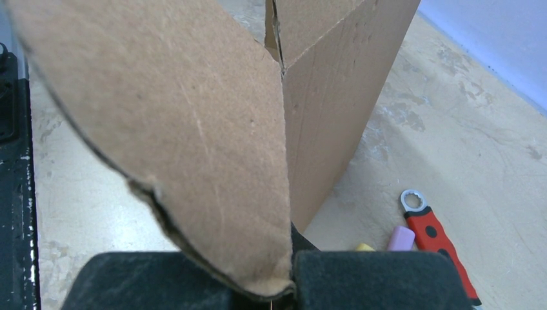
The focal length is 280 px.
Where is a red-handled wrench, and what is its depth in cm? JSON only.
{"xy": [431, 239], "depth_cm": 31.4}
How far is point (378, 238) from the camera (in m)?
0.328
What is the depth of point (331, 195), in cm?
35.6
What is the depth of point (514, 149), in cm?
39.1
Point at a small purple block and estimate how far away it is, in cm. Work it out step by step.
Position in the image: (401, 240)
Opposite edges: (391, 237), (412, 243)
Size in pixels = √((412 − 391)² + (243 − 237)²) = 22 px
True size ≈ 2.3 cm
Distance from the camera = focal length × true size / size in pixels = 280 × 2.3 / 22 = 29.3 cm
